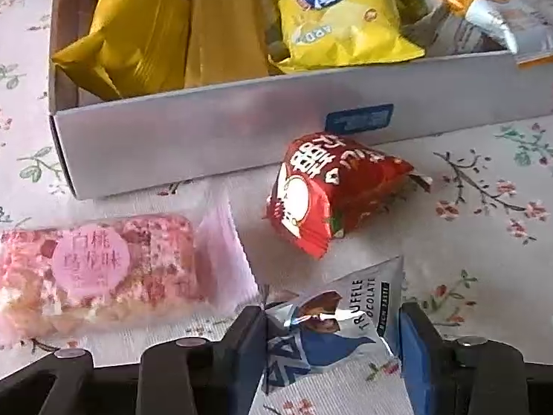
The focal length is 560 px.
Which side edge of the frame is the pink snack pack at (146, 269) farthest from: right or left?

right

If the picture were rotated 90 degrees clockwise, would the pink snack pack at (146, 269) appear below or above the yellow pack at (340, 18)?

above

